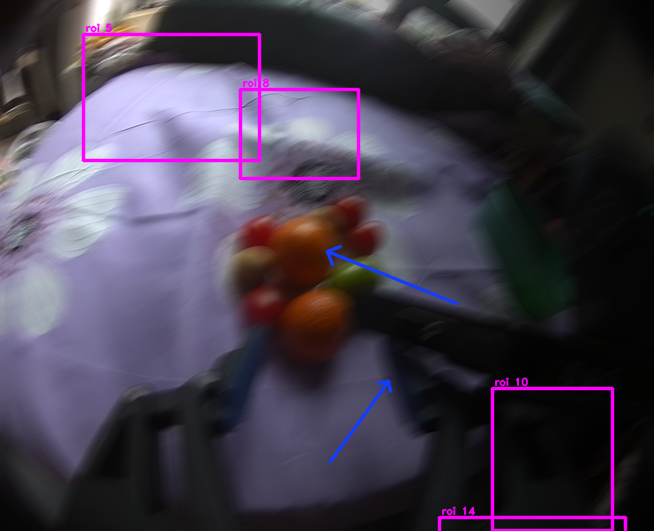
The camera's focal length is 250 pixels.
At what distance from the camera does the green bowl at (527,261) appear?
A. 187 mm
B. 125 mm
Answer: A. 187 mm
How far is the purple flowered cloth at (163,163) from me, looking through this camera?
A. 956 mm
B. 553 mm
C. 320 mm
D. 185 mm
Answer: D. 185 mm
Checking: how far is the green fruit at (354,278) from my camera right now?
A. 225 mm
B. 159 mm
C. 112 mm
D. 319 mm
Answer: B. 159 mm
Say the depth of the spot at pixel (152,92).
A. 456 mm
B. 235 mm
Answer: B. 235 mm
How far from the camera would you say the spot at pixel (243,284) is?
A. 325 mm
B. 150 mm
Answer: B. 150 mm
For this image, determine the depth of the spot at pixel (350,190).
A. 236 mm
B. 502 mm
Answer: A. 236 mm
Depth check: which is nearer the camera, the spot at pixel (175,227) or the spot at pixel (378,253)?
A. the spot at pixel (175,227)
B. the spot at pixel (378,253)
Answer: A. the spot at pixel (175,227)
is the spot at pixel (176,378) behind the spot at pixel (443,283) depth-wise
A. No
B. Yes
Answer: A. No
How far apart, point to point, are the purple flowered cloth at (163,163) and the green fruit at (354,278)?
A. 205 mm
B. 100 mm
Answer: A. 205 mm
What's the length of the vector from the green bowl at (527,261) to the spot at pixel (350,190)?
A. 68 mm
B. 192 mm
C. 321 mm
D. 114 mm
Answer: B. 192 mm
